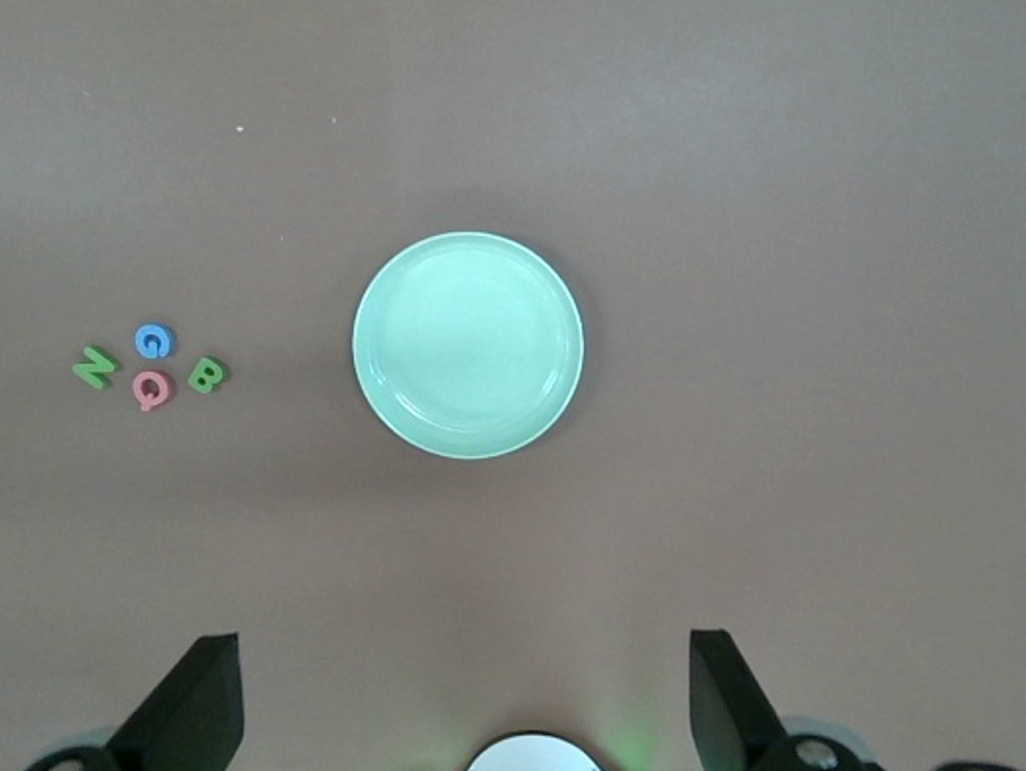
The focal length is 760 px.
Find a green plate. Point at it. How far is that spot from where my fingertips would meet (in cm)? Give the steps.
Where the fingertips would meet: at (465, 646), depth ≈ 16.4 cm
Green plate: at (468, 347), depth ≈ 67.8 cm
Forward = object depth - fingertip depth = 67.8 - 16.4 = 51.4 cm
Right of the fingertips ≈ -3.1 cm
Down from the fingertips ≈ -7.9 cm
Total distance = √(forward² + right² + down²) = √(51.4² + (-3.1)² + (-7.9)²) = 52.1 cm
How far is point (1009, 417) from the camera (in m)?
0.681
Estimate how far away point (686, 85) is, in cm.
63.1
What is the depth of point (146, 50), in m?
0.638
